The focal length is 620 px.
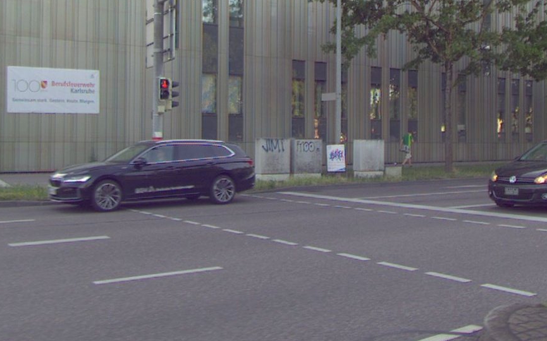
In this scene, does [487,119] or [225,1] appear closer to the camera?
[225,1]

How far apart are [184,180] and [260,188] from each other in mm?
2111

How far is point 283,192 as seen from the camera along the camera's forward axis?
16627 mm

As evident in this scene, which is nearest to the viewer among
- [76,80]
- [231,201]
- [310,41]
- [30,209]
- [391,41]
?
[30,209]

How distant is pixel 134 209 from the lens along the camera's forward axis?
12.5 meters

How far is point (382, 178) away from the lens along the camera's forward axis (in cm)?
2085

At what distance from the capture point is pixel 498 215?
11.4 m

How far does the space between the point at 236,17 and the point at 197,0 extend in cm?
212

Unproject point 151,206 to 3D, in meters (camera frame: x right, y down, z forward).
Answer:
(-2.60, 0.72, 13.16)

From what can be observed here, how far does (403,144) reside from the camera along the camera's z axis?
28763mm

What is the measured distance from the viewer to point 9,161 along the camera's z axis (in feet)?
71.6

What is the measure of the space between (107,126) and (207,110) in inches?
176

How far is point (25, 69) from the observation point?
2185 cm

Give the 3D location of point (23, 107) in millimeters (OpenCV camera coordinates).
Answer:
(-9072, -2189, 21952)

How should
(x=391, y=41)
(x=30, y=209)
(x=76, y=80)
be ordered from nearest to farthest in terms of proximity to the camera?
(x=30, y=209), (x=76, y=80), (x=391, y=41)

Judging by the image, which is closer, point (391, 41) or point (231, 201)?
point (231, 201)

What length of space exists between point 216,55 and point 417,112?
12.5 meters

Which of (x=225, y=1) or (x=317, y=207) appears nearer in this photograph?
(x=317, y=207)

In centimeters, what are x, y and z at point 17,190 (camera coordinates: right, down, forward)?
(-624, 47, 1483)

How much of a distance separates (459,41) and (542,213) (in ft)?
48.3

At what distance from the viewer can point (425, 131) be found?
112 ft

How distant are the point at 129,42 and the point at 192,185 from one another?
11930 millimetres

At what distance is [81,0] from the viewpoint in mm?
22888
